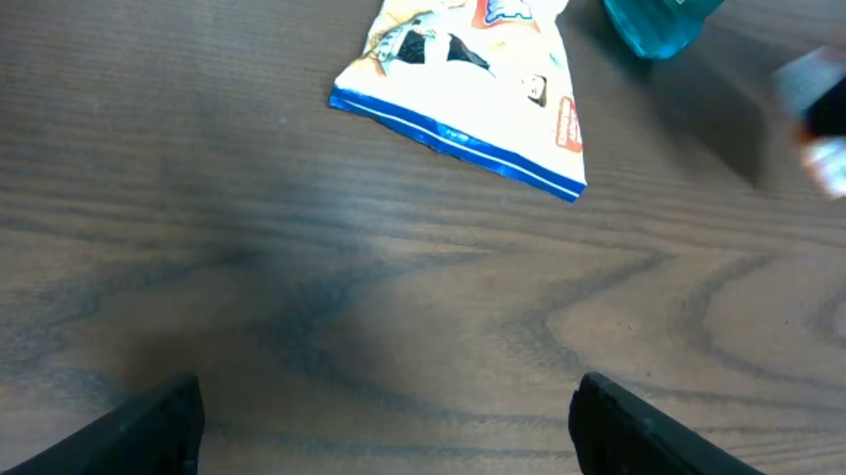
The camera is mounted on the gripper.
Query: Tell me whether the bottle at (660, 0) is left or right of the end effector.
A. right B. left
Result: A
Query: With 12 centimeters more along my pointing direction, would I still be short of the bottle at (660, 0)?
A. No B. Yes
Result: B
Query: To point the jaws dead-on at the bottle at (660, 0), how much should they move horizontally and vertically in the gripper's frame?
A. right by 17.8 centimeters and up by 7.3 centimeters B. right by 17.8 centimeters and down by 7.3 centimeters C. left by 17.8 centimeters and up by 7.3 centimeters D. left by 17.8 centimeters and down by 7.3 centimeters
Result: A
